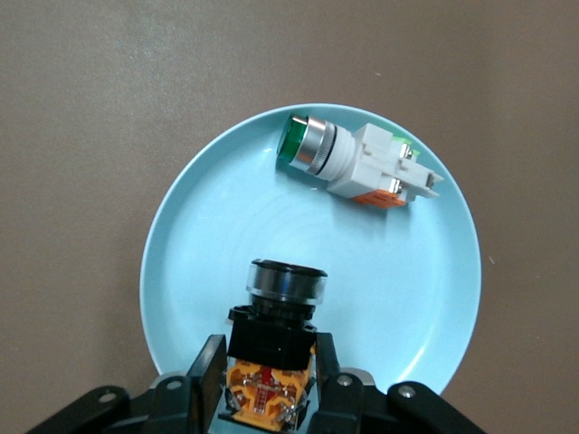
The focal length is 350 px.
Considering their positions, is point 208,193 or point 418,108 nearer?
point 208,193

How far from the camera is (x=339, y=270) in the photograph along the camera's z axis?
0.655 ft

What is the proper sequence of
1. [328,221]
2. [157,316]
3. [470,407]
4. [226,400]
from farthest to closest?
[470,407]
[328,221]
[157,316]
[226,400]

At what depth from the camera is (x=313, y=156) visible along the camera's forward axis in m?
0.171

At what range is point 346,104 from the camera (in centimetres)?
20.5

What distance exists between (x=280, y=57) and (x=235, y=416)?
0.181 m

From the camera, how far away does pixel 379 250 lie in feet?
0.676

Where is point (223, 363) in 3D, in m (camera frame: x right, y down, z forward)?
(-0.031, 0.063, 0.155)

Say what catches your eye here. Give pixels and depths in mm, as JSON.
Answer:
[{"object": "blue plate", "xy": [217, 227], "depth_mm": 182}]

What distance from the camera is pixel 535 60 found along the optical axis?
24.0 cm

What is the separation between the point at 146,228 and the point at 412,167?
137 millimetres

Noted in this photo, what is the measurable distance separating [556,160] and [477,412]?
18.0 cm

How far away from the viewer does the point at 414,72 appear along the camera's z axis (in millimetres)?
216

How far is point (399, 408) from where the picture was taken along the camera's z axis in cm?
10.1

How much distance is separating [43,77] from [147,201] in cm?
7.4

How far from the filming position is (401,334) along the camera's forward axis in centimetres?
20.8

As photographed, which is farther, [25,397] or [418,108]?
[418,108]

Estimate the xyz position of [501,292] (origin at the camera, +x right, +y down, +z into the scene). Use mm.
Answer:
(138, 48, 230)
